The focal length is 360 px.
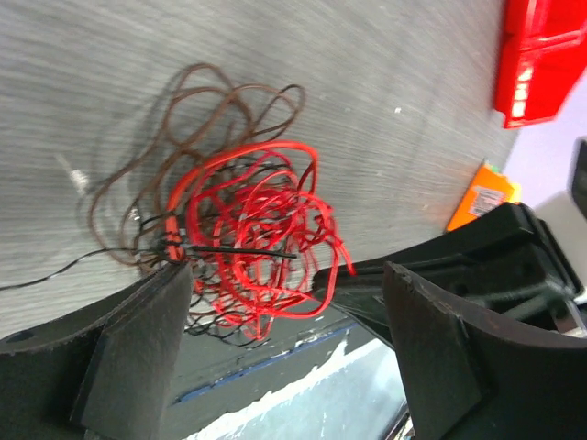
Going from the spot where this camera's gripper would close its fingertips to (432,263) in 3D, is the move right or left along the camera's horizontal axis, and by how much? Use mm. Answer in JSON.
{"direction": "right", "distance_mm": 82}

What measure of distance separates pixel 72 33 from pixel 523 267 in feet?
0.724

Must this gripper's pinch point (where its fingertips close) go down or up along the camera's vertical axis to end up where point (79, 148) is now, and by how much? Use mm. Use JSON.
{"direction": "up", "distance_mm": 50}

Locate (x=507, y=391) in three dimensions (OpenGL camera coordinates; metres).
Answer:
(0.037, -0.030, -0.063)

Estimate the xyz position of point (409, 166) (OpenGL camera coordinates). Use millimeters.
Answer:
(127, 62, -398)

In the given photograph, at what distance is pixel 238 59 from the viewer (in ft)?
0.636

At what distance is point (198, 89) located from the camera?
184 mm

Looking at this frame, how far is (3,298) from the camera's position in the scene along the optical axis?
15.4 centimetres

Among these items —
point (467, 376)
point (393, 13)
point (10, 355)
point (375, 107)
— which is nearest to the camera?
point (10, 355)

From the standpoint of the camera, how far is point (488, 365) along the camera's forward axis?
0.224ft

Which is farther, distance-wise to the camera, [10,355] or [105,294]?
[105,294]

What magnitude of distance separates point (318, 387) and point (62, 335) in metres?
0.418

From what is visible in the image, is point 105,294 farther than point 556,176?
No

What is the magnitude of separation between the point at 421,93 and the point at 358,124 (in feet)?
0.344

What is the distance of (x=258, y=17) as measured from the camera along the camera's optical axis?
7.59 inches

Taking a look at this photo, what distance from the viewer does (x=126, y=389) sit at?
8.7 cm

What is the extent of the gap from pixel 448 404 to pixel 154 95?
0.552 ft

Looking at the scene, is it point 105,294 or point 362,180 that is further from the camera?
point 362,180

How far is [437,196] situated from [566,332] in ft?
1.161

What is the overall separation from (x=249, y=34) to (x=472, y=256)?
171mm

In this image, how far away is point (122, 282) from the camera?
0.636 ft

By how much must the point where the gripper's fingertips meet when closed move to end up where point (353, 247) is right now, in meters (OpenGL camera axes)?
(0.065, -0.009, -0.225)

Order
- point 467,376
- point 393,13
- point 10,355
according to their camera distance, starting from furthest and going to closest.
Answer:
point 393,13 → point 467,376 → point 10,355

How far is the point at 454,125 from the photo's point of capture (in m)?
0.448

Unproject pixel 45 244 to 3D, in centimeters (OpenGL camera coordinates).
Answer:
(-11.1, -1.0, -15.8)

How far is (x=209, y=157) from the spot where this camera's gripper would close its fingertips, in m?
0.090

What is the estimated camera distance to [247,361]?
309 mm
